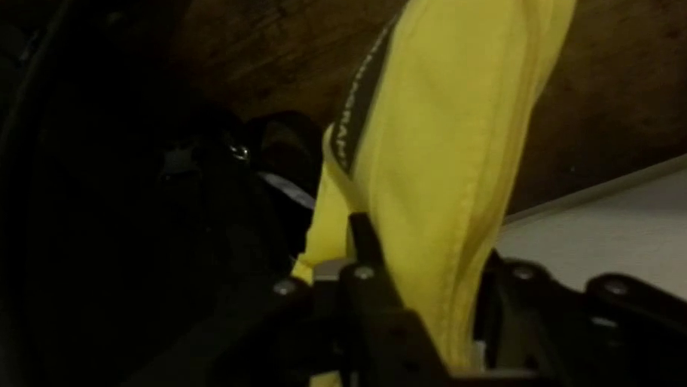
Is it point (x=592, y=133) or point (x=426, y=201) that's farther from the camera?
1. point (x=592, y=133)
2. point (x=426, y=201)
1
Where along the depth axis is point (x=349, y=193), counting from the camera?
1. 3.9 inches
2. 6.5 inches
2
In terms of distance to the camera, which is greater: point (x=573, y=43) or point (x=457, y=153)?
1. point (x=573, y=43)
2. point (x=457, y=153)
1
